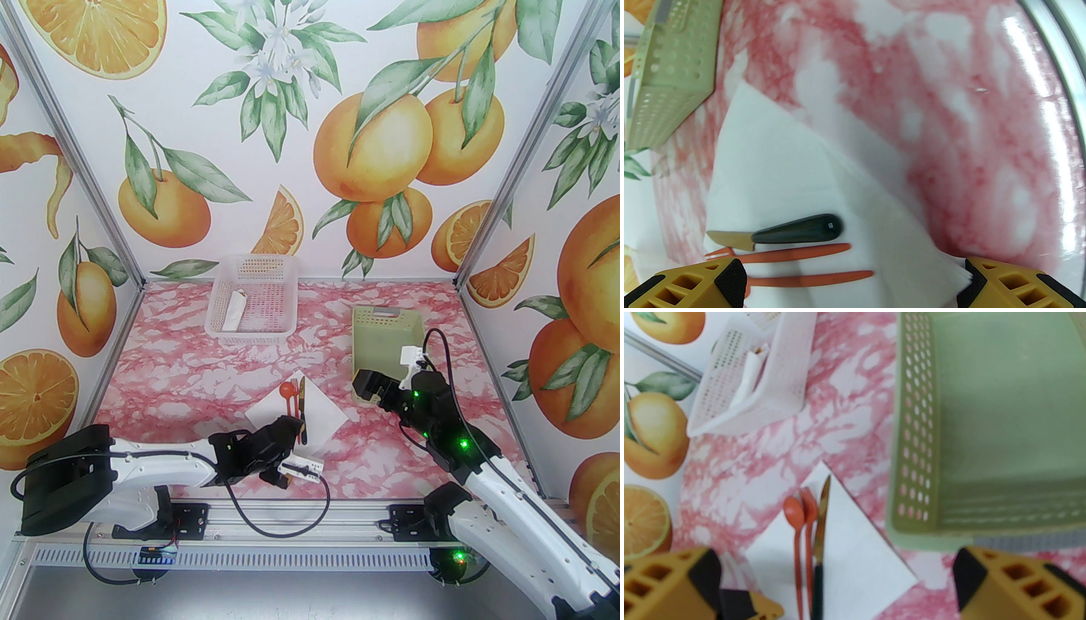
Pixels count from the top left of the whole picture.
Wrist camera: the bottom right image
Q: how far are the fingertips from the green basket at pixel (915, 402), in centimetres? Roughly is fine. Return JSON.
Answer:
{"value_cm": 18}
